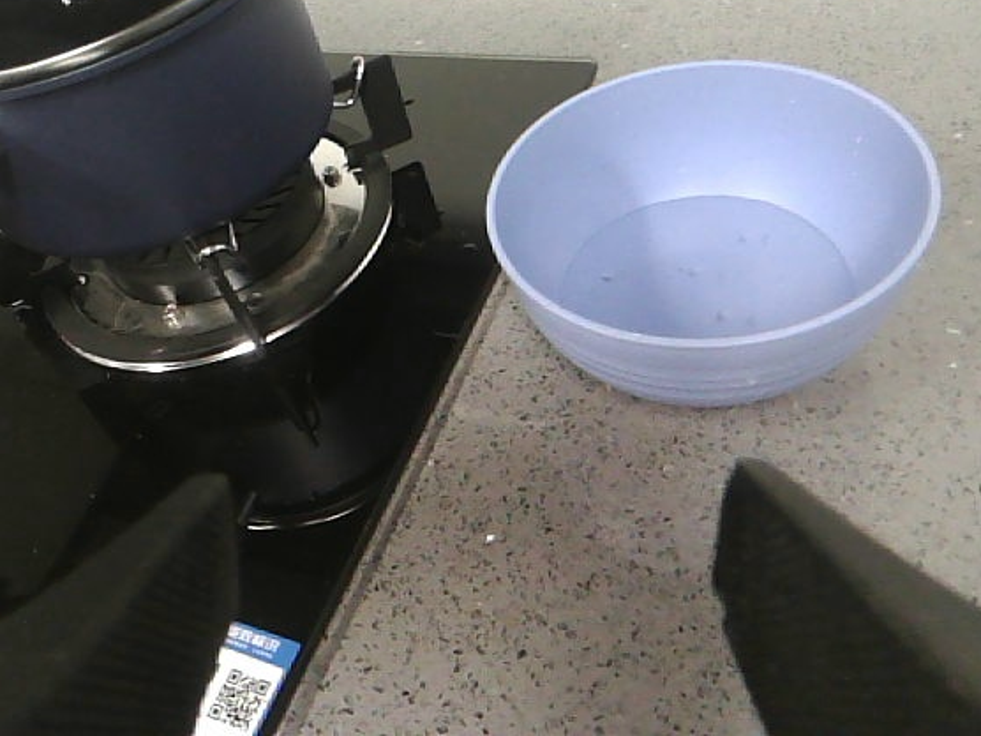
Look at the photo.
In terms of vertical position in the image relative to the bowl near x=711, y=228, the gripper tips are further down.
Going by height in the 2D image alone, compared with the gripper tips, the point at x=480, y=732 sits lower.
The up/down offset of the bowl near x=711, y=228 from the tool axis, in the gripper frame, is 3.2 cm down.
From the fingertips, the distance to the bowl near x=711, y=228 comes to 27.4 cm.
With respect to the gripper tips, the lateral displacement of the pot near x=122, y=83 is 12.1 cm to the left.
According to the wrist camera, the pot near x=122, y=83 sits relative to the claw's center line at 3.4 cm up.
